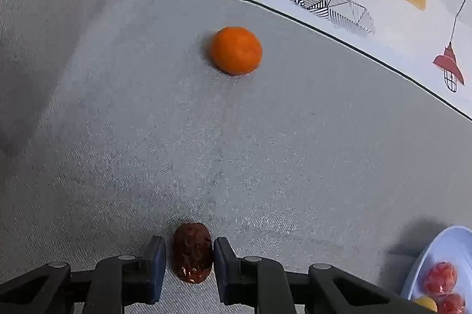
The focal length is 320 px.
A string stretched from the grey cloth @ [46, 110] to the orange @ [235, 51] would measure 5.2 inches.
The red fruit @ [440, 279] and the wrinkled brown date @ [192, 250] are 8.4 inches apart.
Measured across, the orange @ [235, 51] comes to 1.5 inches.
